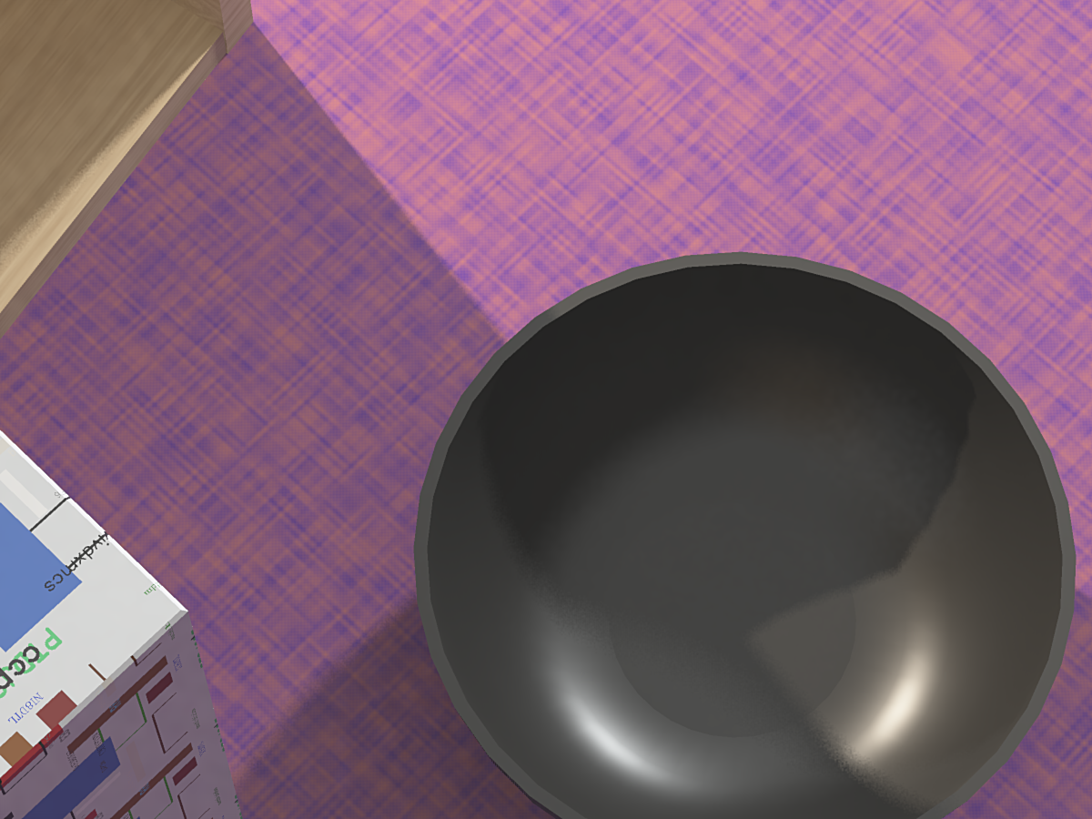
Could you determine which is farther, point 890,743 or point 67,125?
point 67,125

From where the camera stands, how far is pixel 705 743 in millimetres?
785

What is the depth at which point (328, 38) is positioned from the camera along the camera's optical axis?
858 mm

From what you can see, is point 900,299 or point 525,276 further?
point 525,276

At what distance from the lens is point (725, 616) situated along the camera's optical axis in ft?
2.613

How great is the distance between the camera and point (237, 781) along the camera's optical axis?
0.784 meters

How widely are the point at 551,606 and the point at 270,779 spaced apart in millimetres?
76

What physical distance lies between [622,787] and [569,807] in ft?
0.137

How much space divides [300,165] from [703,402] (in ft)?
0.393

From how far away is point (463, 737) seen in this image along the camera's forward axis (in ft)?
2.588

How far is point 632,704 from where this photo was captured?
31.02 inches

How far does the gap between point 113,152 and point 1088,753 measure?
27.4 centimetres

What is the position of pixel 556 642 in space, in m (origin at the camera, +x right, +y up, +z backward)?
(0.002, -0.054, -0.791)

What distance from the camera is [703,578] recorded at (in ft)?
2.625

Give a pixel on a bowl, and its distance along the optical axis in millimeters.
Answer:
(744,551), 803 millimeters

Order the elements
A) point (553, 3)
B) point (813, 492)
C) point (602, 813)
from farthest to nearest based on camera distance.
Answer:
1. point (553, 3)
2. point (813, 492)
3. point (602, 813)

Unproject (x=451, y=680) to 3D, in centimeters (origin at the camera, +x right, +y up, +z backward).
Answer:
(-2.0, -5.9, -74.3)

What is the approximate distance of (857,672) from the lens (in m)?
0.791
